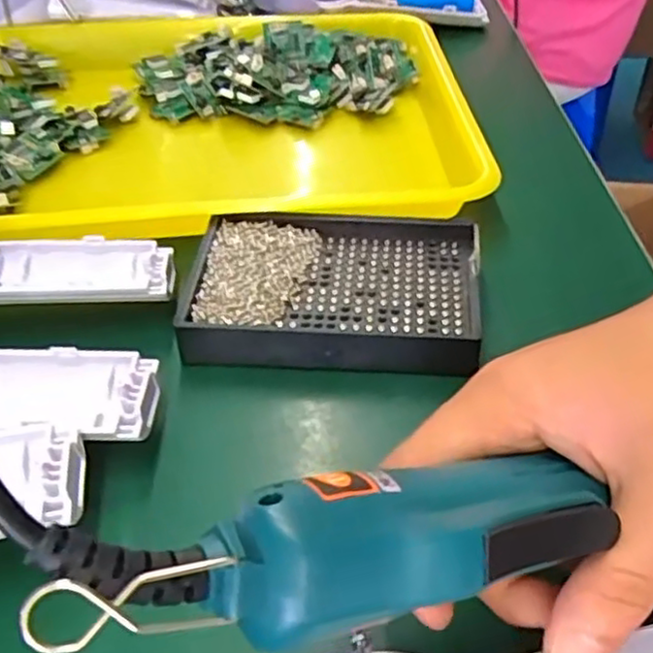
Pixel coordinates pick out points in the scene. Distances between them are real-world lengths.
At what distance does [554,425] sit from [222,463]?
150 millimetres

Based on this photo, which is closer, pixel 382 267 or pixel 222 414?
pixel 222 414

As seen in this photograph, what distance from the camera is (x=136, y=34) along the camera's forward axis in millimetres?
532

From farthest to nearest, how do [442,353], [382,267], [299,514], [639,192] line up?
[639,192] → [382,267] → [442,353] → [299,514]

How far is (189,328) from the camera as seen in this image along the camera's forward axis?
30.8 centimetres

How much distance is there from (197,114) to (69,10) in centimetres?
13.6

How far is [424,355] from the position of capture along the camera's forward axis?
304 mm

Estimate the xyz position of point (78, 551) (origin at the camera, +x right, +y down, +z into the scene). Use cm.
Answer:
(-4.7, 4.4, 13.3)

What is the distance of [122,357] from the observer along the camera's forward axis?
11.47 inches

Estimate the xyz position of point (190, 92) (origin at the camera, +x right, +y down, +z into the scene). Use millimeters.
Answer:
(-86, -149, 468)

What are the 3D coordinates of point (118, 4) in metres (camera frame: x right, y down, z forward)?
(-0.147, -0.230, 0.533)

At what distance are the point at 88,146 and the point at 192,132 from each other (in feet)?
0.210

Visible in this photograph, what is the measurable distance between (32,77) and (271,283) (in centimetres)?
27.9

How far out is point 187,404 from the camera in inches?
12.10

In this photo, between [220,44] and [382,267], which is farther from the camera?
[220,44]

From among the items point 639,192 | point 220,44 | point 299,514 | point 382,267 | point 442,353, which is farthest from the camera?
point 639,192

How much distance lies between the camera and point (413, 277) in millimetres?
341

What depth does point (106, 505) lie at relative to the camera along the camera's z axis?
10.69 inches

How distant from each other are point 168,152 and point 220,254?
147 mm

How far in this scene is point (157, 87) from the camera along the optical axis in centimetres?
49.1

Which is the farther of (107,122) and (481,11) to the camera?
(481,11)

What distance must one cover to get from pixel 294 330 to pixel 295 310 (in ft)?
0.042

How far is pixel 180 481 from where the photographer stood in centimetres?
28.1
